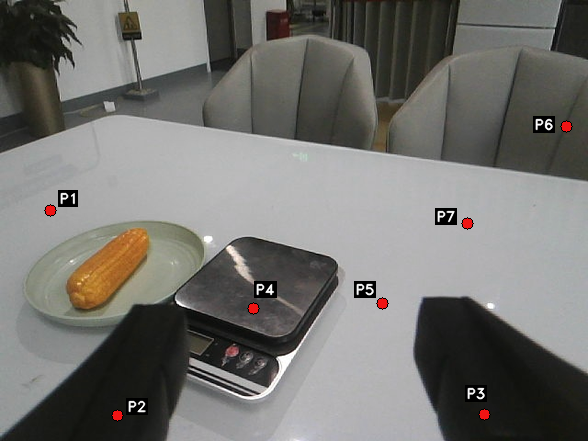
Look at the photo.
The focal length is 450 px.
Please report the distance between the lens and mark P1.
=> Roughly 710 mm from the viewpoint.
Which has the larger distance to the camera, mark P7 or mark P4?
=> My answer is mark P7.
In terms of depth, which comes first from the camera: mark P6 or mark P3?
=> Looks like mark P3.
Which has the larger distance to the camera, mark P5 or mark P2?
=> Looks like mark P5.
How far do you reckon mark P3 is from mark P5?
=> Just about 441 mm.
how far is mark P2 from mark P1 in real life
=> The distance is about 726 mm.
